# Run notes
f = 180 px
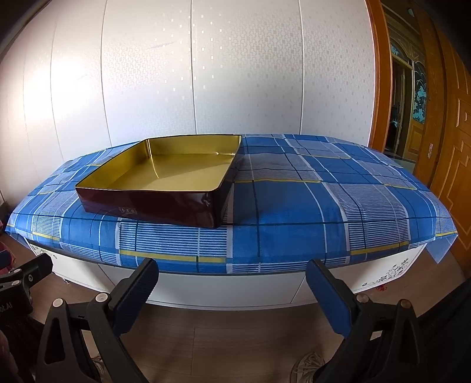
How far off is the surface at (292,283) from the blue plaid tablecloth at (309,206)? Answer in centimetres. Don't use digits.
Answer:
Nineteen centimetres
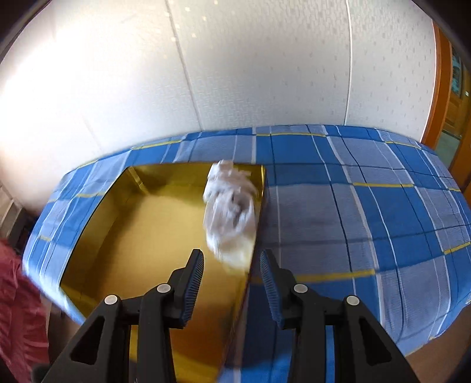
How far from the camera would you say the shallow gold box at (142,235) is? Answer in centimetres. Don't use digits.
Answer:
Twenty-seven centimetres
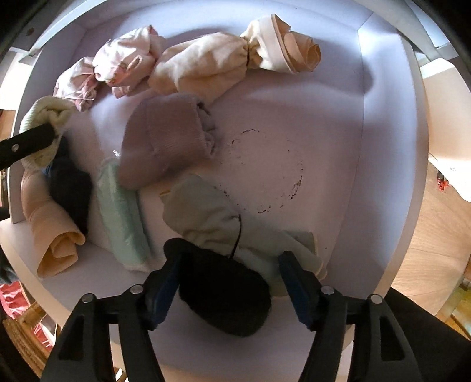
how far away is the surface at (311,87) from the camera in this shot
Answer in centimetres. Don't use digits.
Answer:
Fourteen centimetres
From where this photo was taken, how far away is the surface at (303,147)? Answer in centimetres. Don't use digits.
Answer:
Fifteen centimetres
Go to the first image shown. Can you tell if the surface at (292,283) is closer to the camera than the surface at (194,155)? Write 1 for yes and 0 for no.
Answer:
1
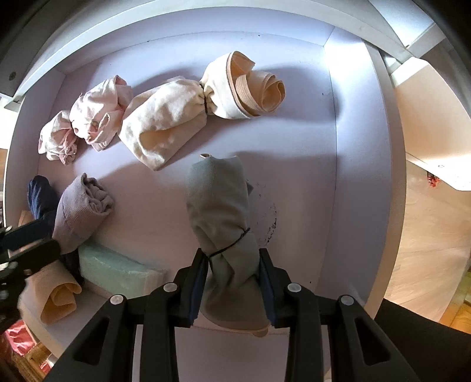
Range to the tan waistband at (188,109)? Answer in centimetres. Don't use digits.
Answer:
Seventeen centimetres
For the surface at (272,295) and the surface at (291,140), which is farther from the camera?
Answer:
The surface at (291,140)
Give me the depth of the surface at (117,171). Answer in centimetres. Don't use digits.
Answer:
Twenty centimetres
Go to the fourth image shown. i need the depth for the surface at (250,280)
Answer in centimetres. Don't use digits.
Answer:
Ten centimetres
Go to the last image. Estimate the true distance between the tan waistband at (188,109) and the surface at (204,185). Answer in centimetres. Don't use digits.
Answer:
Eleven centimetres
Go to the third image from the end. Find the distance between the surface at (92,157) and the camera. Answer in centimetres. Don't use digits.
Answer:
Fifty-two centimetres
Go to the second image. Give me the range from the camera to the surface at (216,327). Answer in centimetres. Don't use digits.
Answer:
Eighteen centimetres
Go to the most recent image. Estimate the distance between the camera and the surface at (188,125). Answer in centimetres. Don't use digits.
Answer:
Nineteen centimetres
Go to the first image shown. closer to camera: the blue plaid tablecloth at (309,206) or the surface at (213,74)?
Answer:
The blue plaid tablecloth at (309,206)
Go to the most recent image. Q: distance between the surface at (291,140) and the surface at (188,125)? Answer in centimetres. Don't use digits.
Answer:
Thirteen centimetres
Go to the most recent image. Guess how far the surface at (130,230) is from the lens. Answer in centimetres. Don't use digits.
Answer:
Twenty centimetres
